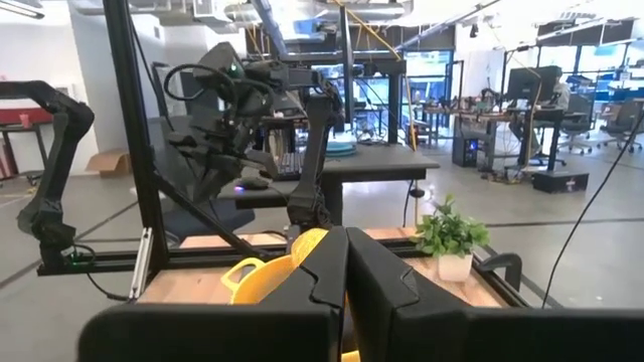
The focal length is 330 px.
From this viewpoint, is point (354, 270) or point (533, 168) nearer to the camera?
point (354, 270)

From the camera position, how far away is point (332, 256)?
0.262 ft

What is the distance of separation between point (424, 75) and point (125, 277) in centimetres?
540.8

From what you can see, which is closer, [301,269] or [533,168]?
[301,269]

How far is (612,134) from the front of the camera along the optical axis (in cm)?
491.6

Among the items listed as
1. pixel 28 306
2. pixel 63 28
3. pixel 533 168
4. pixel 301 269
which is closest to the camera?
pixel 301 269

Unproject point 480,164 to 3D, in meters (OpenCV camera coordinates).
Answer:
(2.377, -0.277, 4.798)

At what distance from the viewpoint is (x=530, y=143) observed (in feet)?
13.255

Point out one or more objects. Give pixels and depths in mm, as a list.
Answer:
- colander (268, 274): 326 mm

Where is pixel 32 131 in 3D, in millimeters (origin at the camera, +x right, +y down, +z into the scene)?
(-4094, -743, 4622)

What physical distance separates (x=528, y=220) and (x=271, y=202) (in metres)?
2.843

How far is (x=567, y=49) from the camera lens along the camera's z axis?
491.3 cm

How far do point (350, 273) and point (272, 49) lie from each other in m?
5.567

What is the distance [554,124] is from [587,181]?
2.442 feet

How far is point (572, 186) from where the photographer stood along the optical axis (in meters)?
3.701

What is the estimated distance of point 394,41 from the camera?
5.306m

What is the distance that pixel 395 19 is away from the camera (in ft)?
16.443

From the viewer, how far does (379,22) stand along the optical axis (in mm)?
5072
